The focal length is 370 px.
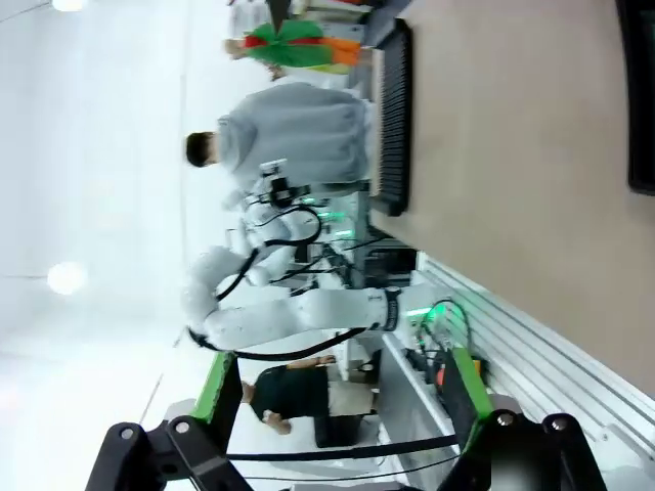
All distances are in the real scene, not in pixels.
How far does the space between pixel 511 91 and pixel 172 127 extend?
16.801ft

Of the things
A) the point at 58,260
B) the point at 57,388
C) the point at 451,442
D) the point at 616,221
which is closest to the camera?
the point at 616,221

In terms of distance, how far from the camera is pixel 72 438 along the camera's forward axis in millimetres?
2534

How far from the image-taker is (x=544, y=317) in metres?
0.390

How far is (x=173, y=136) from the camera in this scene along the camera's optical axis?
4698mm

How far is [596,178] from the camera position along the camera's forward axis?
0.304 m

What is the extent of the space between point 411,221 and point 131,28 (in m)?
5.331

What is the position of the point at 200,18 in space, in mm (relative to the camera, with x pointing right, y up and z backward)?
(-1835, 3341, -4270)

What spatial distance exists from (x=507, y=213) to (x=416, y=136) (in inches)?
14.80

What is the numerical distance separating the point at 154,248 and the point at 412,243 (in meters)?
5.073

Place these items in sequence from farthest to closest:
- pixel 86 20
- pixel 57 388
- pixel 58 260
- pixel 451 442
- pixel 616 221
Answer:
pixel 58 260
pixel 86 20
pixel 57 388
pixel 451 442
pixel 616 221

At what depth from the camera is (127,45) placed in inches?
159.21

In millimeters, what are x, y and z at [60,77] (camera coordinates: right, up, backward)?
(-3840, 2527, -3825)

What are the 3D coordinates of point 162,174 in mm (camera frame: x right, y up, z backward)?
(-2375, 1128, -4798)

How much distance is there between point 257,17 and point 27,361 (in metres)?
5.584

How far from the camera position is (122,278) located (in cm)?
501.0

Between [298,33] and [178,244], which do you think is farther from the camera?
[178,244]

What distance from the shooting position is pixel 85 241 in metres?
4.663

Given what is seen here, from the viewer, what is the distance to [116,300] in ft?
16.603

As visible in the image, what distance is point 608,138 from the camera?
28.0 centimetres

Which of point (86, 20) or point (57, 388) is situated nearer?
point (57, 388)

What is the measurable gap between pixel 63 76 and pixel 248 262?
5.112 meters

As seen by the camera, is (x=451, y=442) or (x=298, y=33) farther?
(x=298, y=33)
